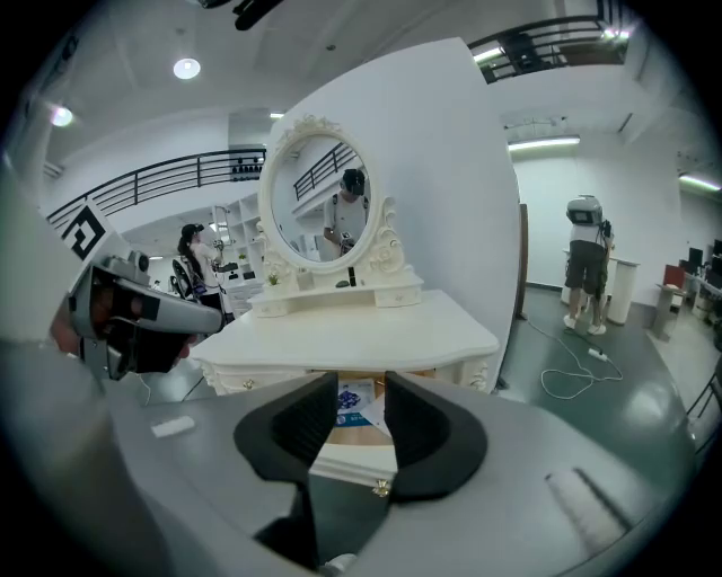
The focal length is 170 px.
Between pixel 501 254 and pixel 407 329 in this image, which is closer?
pixel 407 329

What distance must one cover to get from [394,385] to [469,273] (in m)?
0.772

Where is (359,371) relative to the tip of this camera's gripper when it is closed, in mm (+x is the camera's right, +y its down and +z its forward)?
(5, 136, 260)

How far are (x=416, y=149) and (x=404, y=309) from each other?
2.499 feet

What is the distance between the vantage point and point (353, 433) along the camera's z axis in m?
0.309

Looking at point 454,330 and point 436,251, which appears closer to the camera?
point 454,330

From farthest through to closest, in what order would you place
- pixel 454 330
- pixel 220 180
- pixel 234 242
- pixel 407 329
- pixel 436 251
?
1. pixel 220 180
2. pixel 234 242
3. pixel 436 251
4. pixel 407 329
5. pixel 454 330

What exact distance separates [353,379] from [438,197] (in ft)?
2.647

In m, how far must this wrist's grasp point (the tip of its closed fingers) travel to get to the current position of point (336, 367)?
0.301

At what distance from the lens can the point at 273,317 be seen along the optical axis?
27.25 inches

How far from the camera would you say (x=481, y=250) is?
636 millimetres

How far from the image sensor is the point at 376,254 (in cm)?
67.9

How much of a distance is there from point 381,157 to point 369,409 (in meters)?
1.119

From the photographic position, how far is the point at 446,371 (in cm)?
35.6

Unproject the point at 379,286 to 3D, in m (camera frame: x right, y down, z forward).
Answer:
(0.068, -0.007, 0.598)

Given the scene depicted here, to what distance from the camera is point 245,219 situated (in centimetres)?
199.6

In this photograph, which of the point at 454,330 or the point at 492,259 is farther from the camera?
the point at 492,259

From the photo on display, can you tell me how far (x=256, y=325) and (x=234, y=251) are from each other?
2.313 meters

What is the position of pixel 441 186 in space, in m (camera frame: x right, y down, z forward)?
(0.366, -0.460, 0.658)

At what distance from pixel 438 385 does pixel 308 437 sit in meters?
0.074

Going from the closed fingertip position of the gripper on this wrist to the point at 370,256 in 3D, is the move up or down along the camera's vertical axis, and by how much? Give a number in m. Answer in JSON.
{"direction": "up", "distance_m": 0.185}

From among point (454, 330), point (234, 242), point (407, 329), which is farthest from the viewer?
point (234, 242)

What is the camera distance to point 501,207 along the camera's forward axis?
536 millimetres

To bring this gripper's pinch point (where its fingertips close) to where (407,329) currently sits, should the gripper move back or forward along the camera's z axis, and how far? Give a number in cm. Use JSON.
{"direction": "forward", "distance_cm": 35.5}

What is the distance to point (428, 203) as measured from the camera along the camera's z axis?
28.33 inches

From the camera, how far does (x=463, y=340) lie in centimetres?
36.1

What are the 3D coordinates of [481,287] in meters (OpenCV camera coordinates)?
(0.542, -0.003, 0.673)
